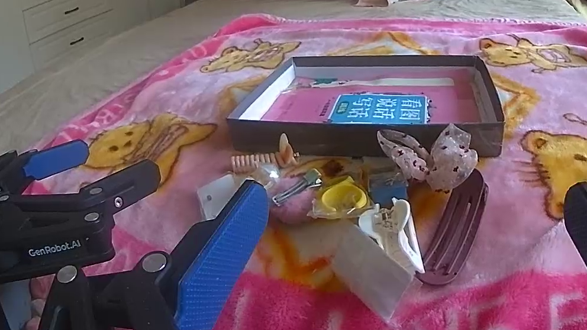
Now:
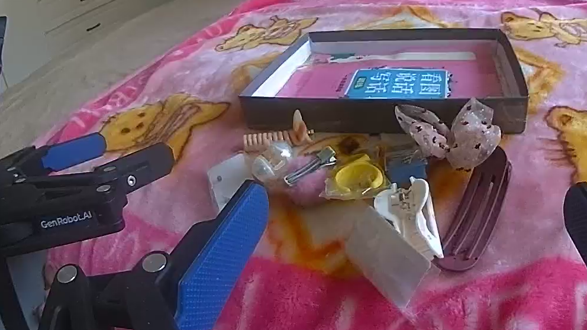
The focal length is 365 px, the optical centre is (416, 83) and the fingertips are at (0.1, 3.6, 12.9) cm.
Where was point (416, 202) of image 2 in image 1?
[398, 221]
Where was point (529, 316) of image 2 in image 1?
[506, 325]
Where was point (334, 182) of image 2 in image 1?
[320, 202]
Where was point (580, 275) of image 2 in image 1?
[554, 287]
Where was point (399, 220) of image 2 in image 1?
[382, 238]
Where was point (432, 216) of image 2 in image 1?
[414, 235]
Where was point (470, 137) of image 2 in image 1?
[448, 161]
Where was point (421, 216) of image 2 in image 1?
[402, 234]
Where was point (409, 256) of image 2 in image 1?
[393, 271]
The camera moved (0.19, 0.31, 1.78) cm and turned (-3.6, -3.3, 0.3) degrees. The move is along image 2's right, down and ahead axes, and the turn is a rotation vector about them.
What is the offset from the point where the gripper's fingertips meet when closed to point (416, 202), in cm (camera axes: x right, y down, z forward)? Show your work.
Same point in image 1: (398, 221)
Lens distortion: small
Corrected for the turn = (398, 221) rotated by (3.6, 3.3, -0.3) degrees = (420, 195)
Disparity in y = 195 - 202 = -7 px, too small to triangulate
Estimated depth ≈ 23.5 cm
Right of the camera ≈ 0.0 cm
Down from the camera ≈ 8.0 cm
Offset = (right, down, depth) - fingertips = (0.0, 8.0, 23.5) - (0.1, 3.6, 12.9) = (-0.1, 4.4, 10.6) cm
If I closed now, would that point be between the fingertips? no
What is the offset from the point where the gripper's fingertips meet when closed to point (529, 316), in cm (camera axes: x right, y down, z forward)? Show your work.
Same point in image 1: (506, 325)
Lens distortion: too large to triangulate
Estimated depth ≈ 16.5 cm
Right of the camera ≈ 6.3 cm
Down from the camera ≈ 13.0 cm
Offset = (right, down, depth) - fingertips = (6.3, 13.0, 16.5) - (0.1, 3.6, 12.9) = (6.2, 9.4, 3.6) cm
If I closed now, would that point be between the fingertips? no
